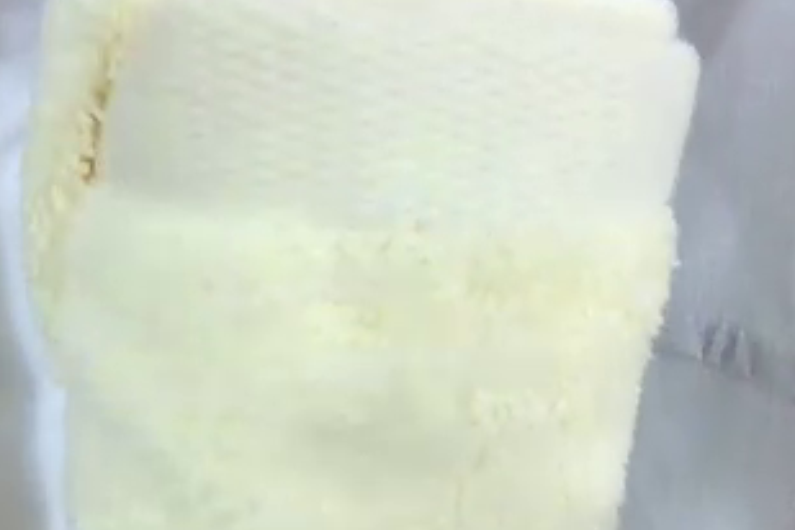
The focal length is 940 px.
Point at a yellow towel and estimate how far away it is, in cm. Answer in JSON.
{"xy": [348, 412], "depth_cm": 8.6}
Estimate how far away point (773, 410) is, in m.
0.23
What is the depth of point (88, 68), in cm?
8.8
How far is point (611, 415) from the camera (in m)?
0.09
